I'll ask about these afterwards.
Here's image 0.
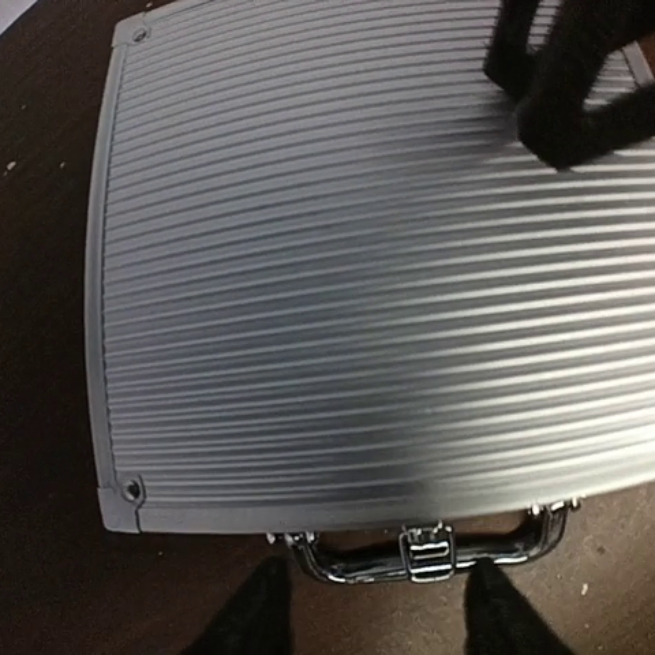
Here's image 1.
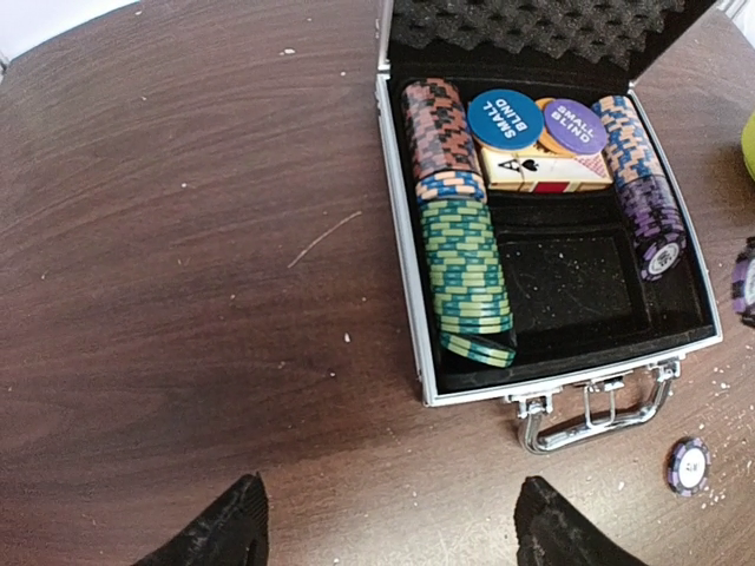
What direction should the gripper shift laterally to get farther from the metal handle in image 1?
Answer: Left.
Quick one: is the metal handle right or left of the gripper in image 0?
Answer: Right.
